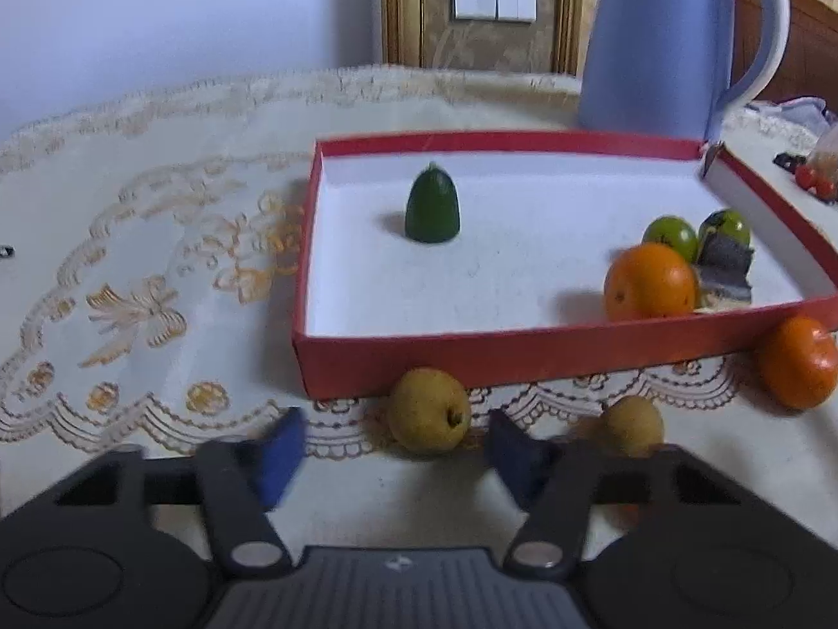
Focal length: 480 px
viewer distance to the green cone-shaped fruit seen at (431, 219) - 0.252 meters
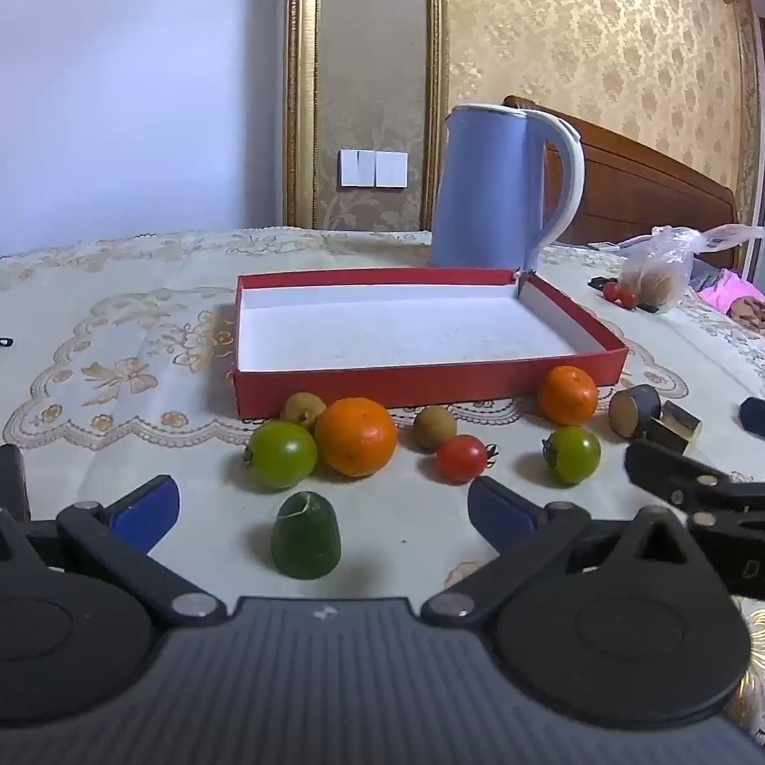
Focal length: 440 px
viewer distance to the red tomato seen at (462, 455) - 0.221 meters
